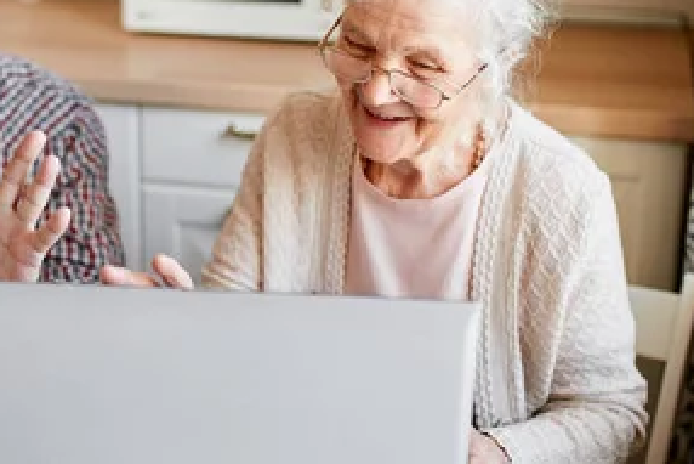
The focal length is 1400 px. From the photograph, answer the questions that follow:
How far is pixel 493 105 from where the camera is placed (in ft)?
5.17

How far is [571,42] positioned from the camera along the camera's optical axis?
103 inches

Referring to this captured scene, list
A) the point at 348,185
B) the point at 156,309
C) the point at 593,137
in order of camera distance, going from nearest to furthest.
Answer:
the point at 156,309, the point at 348,185, the point at 593,137

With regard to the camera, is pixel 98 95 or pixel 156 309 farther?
pixel 98 95

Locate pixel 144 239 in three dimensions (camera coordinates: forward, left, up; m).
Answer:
(2.47, 0.36, -0.01)

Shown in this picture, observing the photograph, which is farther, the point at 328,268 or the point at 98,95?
the point at 98,95

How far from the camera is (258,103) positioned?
2.32 meters

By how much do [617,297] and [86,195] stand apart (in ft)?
2.32

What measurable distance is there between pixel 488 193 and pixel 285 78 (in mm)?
840

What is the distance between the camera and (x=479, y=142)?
1619 mm

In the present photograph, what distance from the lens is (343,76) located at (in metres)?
1.50

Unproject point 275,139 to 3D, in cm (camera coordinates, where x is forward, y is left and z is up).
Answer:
(167, 9, 11)

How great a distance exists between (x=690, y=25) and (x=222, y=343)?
1.93 m

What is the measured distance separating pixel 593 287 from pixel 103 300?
0.70 m

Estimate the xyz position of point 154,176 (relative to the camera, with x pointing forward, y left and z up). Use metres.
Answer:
(2.42, 0.33, 0.10)

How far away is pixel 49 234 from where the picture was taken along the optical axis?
4.68 ft

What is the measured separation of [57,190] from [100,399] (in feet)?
2.79

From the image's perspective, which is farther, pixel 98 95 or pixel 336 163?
pixel 98 95

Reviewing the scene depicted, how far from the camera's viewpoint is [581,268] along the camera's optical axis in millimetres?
1531

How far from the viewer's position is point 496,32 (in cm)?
150

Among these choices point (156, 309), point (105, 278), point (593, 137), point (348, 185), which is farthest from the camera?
point (593, 137)

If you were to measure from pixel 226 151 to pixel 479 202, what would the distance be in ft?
2.86

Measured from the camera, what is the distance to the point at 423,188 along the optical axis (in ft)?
5.29
